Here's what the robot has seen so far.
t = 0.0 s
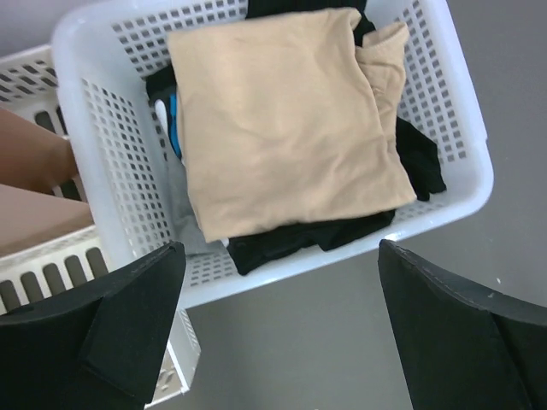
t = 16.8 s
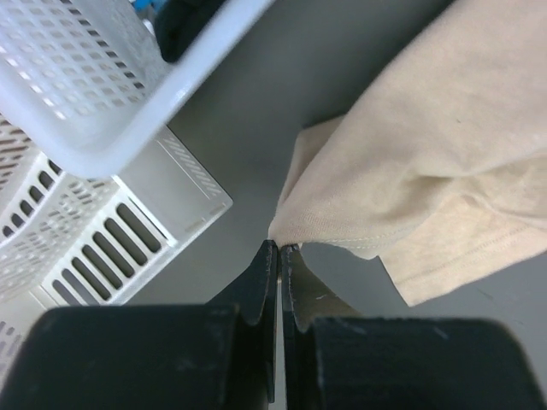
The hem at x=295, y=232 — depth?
147 millimetres
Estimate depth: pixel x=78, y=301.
367 millimetres
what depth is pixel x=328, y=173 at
178 millimetres
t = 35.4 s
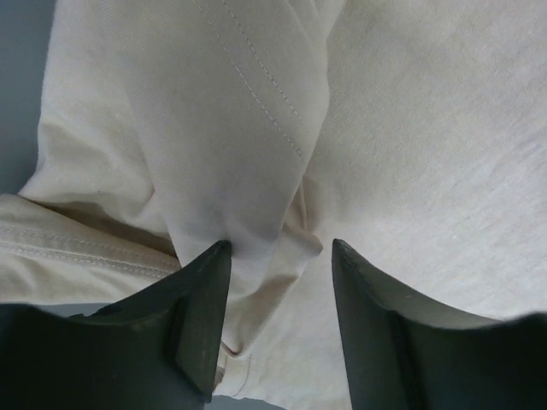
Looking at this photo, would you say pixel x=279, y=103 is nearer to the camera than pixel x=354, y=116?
yes
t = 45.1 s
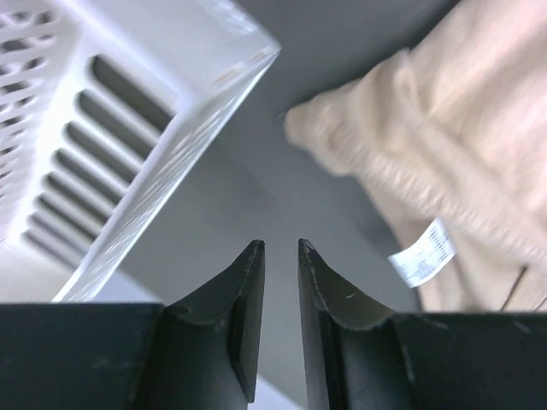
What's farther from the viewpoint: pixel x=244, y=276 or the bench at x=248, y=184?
the bench at x=248, y=184
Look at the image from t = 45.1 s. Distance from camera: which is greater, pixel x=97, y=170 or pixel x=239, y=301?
pixel x=97, y=170
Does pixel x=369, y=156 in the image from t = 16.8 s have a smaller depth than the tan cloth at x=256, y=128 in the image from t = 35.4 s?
no
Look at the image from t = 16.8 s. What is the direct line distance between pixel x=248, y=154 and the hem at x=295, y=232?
136 millimetres
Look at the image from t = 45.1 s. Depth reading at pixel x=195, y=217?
215 millimetres
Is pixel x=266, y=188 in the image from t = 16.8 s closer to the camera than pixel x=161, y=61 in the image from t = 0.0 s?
yes
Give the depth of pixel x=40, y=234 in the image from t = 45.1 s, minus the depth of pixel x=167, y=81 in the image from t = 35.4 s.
141 millimetres
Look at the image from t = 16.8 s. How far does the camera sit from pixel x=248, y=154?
268 millimetres
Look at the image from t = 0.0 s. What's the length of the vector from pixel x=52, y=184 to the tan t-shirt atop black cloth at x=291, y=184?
246 millimetres
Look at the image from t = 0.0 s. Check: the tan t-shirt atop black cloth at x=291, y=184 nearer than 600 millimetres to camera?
yes
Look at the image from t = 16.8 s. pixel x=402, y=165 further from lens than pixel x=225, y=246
no
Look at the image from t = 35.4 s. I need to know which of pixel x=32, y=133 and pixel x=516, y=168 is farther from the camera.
pixel x=32, y=133
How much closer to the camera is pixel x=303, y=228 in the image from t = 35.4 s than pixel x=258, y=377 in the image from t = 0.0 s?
223 millimetres
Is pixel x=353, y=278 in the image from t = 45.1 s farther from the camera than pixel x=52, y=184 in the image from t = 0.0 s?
no
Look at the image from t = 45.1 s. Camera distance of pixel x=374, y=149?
131 millimetres
